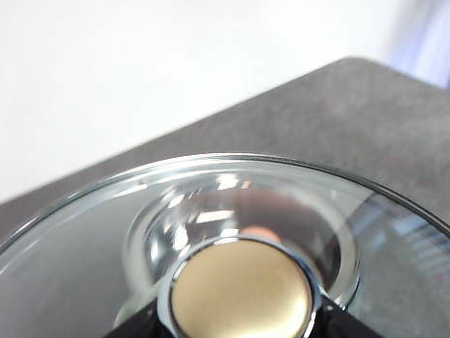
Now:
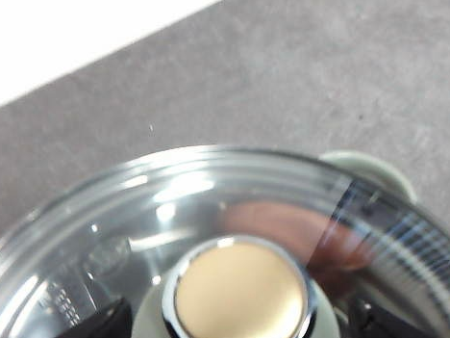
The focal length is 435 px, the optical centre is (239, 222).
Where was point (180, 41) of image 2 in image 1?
[236, 116]
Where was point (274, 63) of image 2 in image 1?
[294, 130]
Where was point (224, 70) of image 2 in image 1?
[262, 134]
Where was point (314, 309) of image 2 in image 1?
moved
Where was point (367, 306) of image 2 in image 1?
on the gripper
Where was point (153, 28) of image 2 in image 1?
[220, 108]
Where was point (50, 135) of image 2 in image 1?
hidden
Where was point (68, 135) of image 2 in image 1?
hidden
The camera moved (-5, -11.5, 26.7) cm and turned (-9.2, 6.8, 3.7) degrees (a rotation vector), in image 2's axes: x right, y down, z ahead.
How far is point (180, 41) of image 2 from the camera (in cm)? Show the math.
In image 1: (236, 116)
Lens distortion: small
Without the rotation = (236, 116) rotated by (9.2, -6.8, -3.7) degrees = (173, 39)
Parallax in x = 173 − 180 = -7 px, too small to triangulate
Depth ≈ 55.4 cm
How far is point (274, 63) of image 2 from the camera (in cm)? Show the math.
In image 1: (294, 130)
Lens distortion: small
Without the rotation = (294, 130) rotated by (9.2, -6.8, -3.7) degrees = (235, 53)
Parallax in x = 235 − 274 = -39 px
Pixels from centre = 235 − 239 = -4 px
Depth = (focal length × move right − pixels from centre × move ahead) ÷ parallax = (435 × (-5) − (-4) × 26.7) ÷ (-39) = (-2175 − (-106.8)) ÷ (-39) = -2068.2 ÷ (-39) = 53.0 cm
